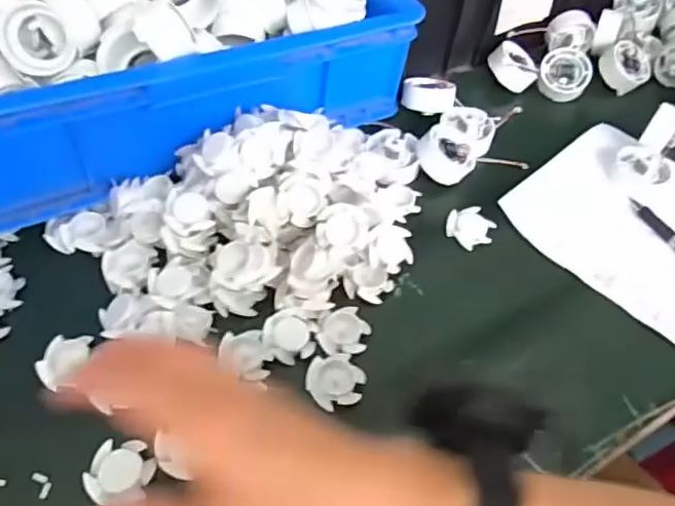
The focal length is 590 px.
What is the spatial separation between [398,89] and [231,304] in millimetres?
291

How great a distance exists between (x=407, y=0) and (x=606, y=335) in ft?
1.139

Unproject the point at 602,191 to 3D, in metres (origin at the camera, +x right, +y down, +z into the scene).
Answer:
(0.258, -0.060, 0.565)

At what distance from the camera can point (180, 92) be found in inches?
18.06

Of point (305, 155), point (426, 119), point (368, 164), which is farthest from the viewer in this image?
point (426, 119)

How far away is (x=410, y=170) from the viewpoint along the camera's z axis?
0.561m

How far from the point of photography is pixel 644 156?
0.566 metres

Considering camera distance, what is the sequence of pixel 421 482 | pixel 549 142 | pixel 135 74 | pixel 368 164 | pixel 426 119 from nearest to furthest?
pixel 421 482 < pixel 135 74 < pixel 368 164 < pixel 426 119 < pixel 549 142

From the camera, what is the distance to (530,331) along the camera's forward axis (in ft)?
1.729

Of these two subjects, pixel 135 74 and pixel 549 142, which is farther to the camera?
pixel 549 142

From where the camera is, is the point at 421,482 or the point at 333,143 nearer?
the point at 421,482

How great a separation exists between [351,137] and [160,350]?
1.140 feet

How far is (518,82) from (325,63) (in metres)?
0.250

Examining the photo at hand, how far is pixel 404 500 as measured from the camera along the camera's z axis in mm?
237

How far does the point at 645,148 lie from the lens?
57.2 cm

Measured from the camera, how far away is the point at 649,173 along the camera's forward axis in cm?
56.3

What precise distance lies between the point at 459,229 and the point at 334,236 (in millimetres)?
131

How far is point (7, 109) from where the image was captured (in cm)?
41.0

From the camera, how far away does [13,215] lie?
0.475 metres

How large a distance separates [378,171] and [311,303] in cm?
16.1

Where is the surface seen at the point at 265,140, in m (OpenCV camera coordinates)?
(-0.060, -0.094, 0.484)

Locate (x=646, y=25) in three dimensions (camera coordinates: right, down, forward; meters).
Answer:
(0.377, -0.279, 0.700)

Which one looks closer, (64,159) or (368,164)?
(64,159)
